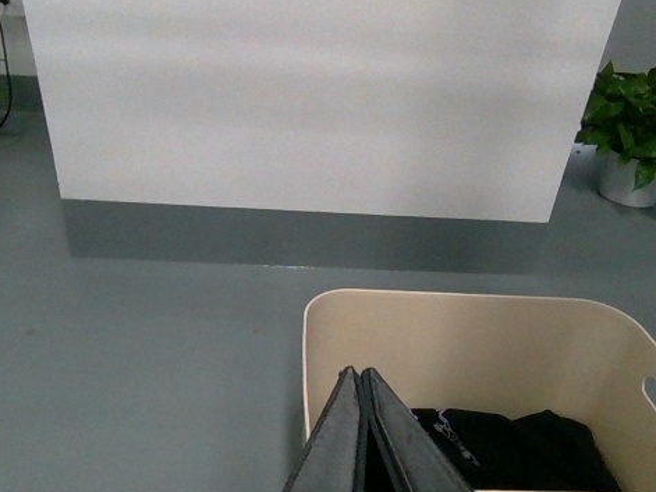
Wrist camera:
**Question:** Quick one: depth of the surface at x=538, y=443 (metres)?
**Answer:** around 0.634 m

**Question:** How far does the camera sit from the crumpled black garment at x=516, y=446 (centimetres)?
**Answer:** around 64.5 cm

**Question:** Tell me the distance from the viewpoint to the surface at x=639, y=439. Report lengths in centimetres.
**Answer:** around 58.0 cm

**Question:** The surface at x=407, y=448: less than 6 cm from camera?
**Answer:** no

